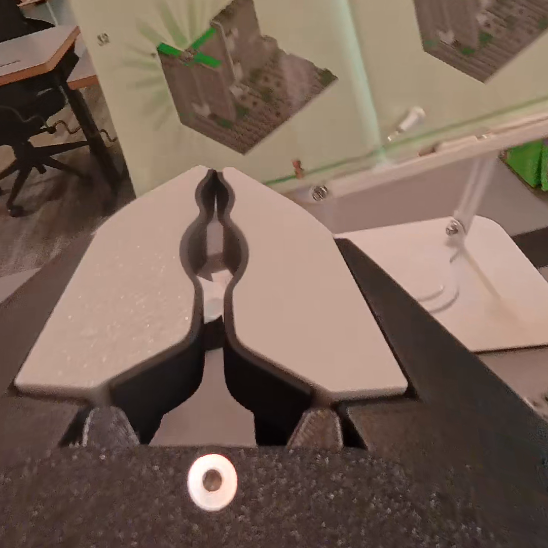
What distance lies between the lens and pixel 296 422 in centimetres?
7.5

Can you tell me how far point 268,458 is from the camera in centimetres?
5.7

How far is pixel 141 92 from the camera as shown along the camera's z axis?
266 mm

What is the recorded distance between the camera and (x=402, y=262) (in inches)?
17.91

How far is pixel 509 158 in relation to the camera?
21.51 inches

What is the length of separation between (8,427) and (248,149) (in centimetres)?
25.0

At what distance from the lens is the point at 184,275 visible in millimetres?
84

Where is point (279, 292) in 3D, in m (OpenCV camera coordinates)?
(0.000, 0.003, 0.084)

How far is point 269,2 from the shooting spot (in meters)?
0.244

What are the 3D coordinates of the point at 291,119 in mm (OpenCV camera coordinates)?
(11, -108, 274)

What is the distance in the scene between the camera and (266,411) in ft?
0.257

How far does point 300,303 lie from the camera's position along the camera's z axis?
0.269 feet

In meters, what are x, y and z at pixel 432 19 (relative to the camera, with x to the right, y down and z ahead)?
(0.110, -0.180, 0.277)
